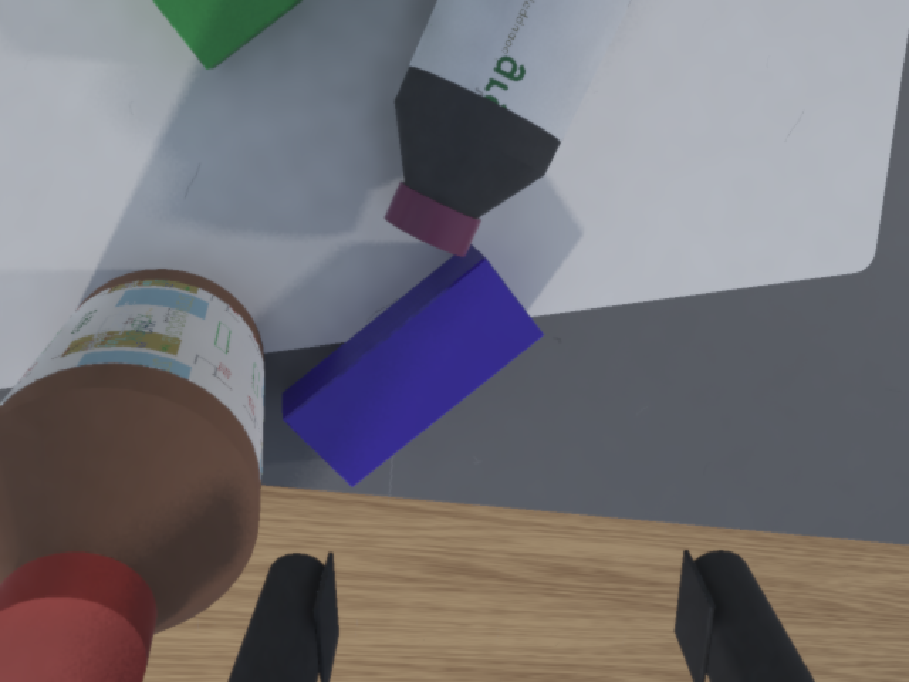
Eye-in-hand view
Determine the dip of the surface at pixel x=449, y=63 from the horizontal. 48 deg.
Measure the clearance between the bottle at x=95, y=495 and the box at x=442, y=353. 0.3 in.
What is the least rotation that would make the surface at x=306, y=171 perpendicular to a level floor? 90 deg.
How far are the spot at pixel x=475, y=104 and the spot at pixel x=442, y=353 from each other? 3.6 in.
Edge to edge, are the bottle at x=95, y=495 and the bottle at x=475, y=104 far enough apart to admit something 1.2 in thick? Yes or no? Yes.
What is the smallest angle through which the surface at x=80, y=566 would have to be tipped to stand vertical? 0 deg.
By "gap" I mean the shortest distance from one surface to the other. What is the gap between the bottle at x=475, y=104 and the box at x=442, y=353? 0.3 in.
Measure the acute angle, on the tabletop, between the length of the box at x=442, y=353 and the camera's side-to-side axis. 37 deg.
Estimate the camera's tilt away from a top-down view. 24 deg.
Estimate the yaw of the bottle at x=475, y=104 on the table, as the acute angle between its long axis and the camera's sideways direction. 64 deg.
